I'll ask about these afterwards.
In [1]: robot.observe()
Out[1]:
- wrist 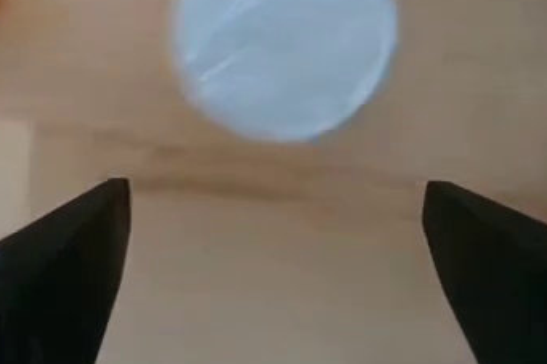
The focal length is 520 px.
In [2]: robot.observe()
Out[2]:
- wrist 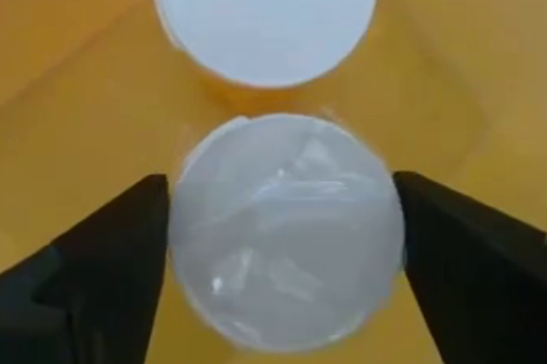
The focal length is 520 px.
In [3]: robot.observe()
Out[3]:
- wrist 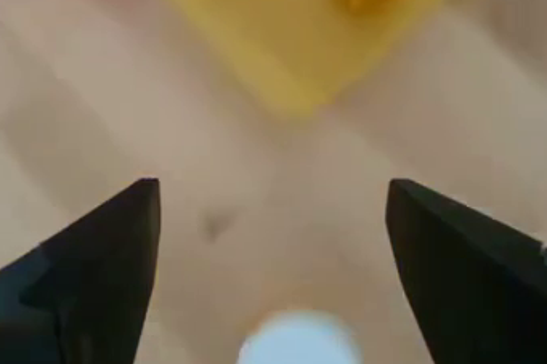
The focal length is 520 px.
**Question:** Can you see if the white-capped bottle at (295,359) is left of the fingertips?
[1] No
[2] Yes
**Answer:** [1] No

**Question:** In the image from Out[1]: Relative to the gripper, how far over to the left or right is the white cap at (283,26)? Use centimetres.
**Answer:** 0.1 cm to the left.

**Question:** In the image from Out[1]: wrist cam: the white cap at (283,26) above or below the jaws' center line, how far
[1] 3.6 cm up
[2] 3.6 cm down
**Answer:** [1] 3.6 cm up

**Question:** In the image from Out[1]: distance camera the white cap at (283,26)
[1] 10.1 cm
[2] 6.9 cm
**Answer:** [1] 10.1 cm

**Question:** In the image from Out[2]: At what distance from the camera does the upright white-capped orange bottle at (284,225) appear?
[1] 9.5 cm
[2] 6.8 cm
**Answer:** [1] 9.5 cm

